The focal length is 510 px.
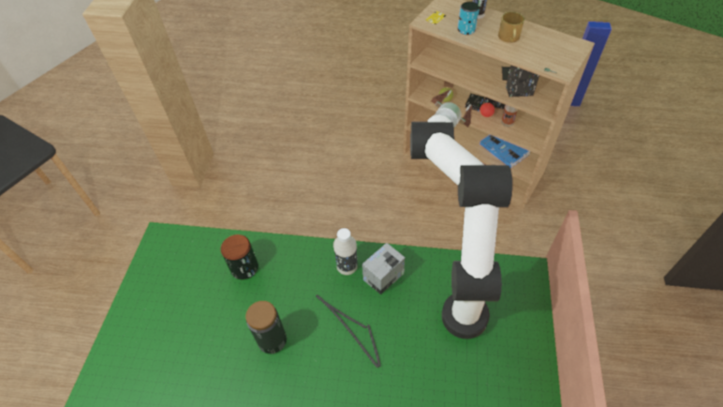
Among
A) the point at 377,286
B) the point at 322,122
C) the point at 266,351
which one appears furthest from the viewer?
the point at 322,122

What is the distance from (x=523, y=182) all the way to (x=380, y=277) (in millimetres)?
1594

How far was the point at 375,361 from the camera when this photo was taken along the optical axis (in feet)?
3.949

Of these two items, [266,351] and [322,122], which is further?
[322,122]

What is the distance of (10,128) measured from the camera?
2306 mm

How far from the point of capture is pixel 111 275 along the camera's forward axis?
7.777ft

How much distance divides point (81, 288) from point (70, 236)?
1.029 feet

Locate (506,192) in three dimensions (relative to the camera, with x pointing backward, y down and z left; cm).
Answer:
(-98.3, -2.1, -28.2)

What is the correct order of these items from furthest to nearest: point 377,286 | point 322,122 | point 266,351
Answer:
point 322,122, point 377,286, point 266,351

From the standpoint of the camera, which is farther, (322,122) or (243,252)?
(322,122)

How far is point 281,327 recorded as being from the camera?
117.4 centimetres

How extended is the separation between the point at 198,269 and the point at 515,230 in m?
1.594

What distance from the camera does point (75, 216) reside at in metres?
2.581

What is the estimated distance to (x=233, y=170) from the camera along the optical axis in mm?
2732

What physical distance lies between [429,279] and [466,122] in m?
0.419

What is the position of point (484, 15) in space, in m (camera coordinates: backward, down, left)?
(-2.154, -0.797, -0.524)

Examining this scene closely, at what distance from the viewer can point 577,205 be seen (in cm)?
251.9

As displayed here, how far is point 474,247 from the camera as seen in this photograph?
1.046m

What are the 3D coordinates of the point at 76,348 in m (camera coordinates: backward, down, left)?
(-2.165, 0.601, 1.182)

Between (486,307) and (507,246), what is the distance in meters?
1.215

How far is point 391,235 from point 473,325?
1.251 metres

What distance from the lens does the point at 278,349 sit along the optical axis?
121.2cm
